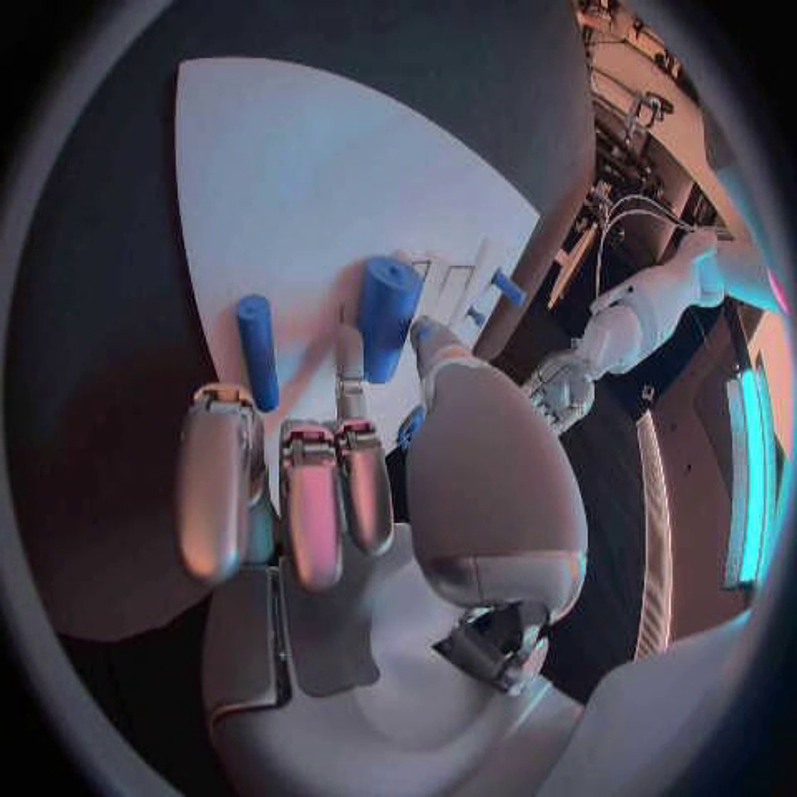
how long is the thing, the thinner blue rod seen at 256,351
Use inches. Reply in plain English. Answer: The real-world length of the thinner blue rod seen at 256,351 comes to approximately 1.9 inches.
